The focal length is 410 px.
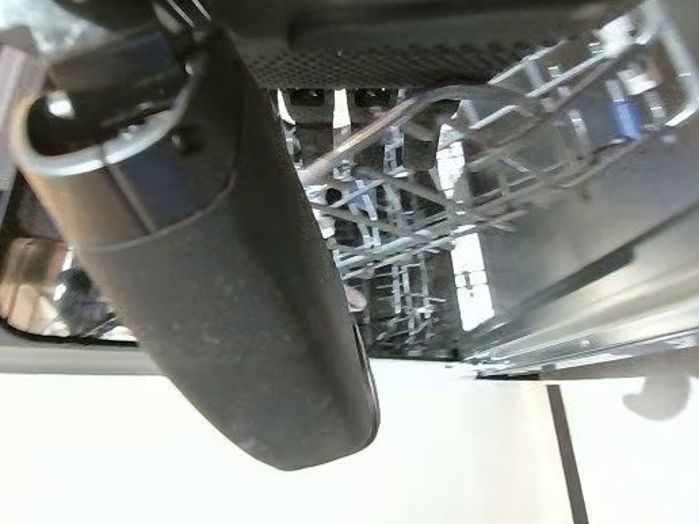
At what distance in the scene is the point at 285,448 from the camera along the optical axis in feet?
0.274

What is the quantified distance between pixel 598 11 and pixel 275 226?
54 mm

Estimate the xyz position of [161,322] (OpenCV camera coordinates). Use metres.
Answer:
(-0.028, 0.009, 0.061)

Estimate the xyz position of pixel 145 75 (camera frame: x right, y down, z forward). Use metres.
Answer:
(-0.024, -0.022, 0.047)

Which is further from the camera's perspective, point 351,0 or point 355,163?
point 355,163

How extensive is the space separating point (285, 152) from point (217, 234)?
0.016 m

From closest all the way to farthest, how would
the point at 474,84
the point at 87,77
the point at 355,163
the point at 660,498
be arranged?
the point at 87,77
the point at 474,84
the point at 355,163
the point at 660,498

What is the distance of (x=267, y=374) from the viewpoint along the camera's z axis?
0.070 m

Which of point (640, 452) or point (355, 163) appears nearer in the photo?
point (355, 163)

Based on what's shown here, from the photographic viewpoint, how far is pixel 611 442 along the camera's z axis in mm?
731

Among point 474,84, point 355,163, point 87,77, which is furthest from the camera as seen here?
point 355,163

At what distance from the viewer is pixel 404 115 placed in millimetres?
125

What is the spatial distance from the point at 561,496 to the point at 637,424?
17.7 cm

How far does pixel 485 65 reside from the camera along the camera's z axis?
74 mm

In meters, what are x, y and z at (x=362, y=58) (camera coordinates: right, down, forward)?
(0.002, -0.035, 0.070)

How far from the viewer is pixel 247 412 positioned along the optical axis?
0.075 meters

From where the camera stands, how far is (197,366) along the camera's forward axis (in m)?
0.067

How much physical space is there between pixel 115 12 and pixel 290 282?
0.040m

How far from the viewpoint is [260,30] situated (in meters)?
0.059

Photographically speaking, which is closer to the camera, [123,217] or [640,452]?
[123,217]

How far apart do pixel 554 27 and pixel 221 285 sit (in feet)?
0.201

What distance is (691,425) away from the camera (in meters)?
0.652
